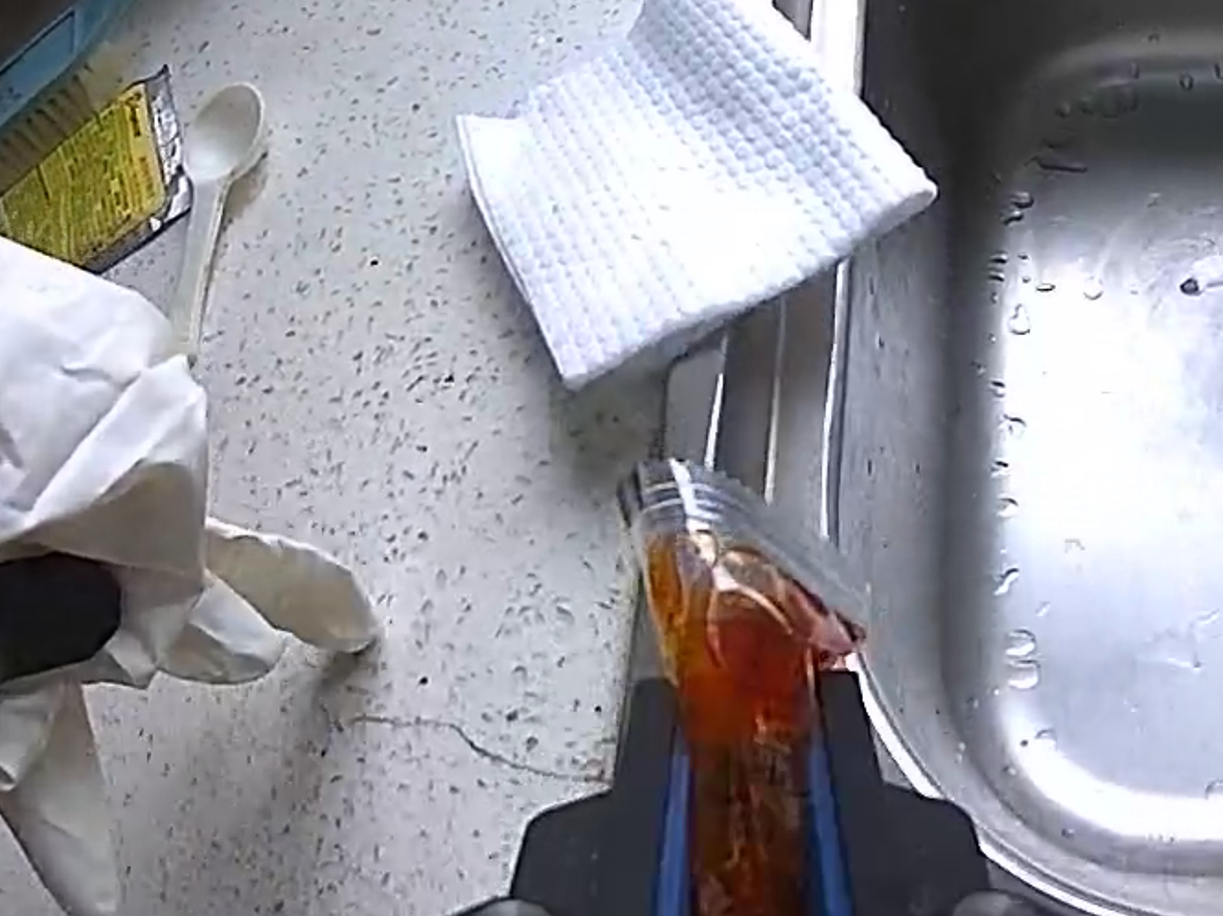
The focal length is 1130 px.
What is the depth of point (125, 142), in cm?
30.3
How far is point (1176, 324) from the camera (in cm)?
40.4
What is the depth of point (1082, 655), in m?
0.37
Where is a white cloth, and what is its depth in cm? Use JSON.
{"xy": [697, 166], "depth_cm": 22.8}
